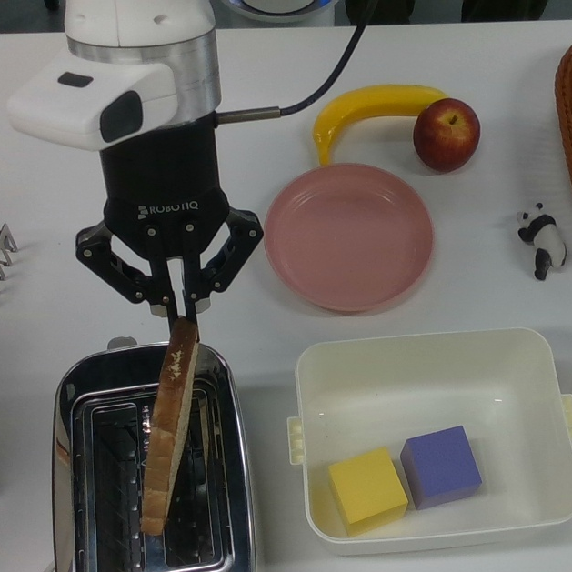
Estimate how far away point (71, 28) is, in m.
0.46
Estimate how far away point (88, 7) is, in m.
0.45
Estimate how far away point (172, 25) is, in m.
0.45
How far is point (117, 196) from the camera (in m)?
0.52
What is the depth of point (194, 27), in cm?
46.3
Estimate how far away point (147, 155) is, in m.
0.50
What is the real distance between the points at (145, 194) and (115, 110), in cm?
7.5
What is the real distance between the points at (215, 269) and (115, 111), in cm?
17.1
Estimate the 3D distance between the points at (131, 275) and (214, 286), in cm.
6.0
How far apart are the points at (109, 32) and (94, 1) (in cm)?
1.8
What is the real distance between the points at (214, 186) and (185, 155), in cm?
3.8
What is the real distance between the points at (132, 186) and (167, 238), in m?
0.06
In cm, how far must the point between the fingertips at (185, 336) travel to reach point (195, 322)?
2.3
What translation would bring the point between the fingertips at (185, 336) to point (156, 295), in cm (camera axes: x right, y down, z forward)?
-1.2, -3.0, -4.0
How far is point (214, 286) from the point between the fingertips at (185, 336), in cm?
5.6
